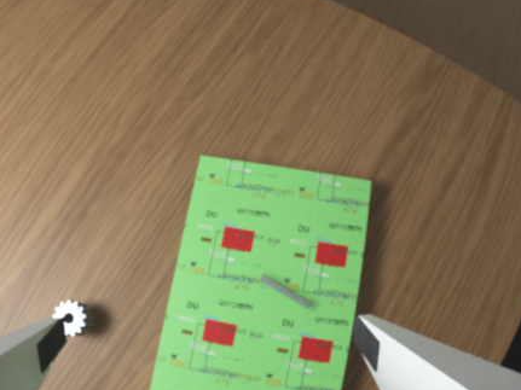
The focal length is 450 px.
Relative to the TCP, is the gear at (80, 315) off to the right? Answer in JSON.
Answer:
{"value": false}
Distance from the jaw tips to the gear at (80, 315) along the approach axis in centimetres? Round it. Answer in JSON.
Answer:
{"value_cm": 19}
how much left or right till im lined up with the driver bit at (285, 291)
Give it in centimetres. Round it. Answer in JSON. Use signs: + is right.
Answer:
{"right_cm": 6}
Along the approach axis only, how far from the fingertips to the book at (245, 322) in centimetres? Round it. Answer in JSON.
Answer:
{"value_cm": 18}
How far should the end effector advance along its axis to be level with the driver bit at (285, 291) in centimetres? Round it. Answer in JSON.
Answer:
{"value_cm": 18}
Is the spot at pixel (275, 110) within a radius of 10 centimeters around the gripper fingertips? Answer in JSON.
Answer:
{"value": false}
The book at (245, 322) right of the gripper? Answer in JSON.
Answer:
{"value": true}
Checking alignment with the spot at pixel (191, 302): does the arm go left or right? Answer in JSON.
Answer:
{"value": "left"}
